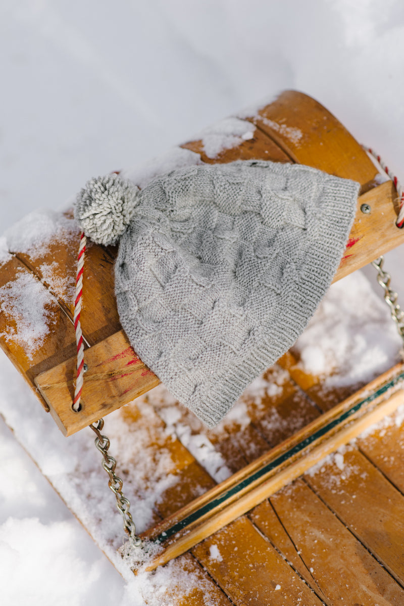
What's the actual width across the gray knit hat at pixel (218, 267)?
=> Probably around 232 millimeters.
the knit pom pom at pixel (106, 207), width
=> Looks like 60 millimeters.
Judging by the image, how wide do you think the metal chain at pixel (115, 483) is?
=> Around 13 millimeters across.
